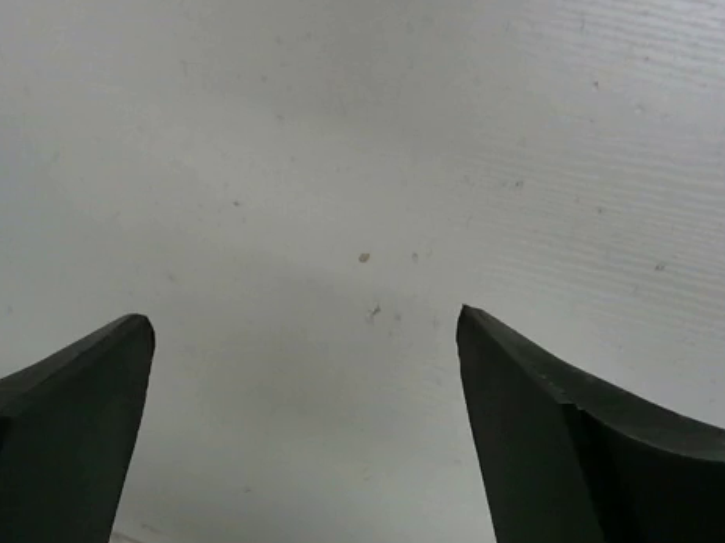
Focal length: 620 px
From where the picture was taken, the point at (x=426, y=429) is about 312 millimeters away.
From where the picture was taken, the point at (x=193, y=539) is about 358 millimeters away.
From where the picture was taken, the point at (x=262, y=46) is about 290 millimeters away.
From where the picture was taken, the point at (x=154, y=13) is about 298 millimeters away.
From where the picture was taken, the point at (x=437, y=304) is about 297 millimeters away.
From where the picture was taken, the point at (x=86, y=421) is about 107 millimeters away.
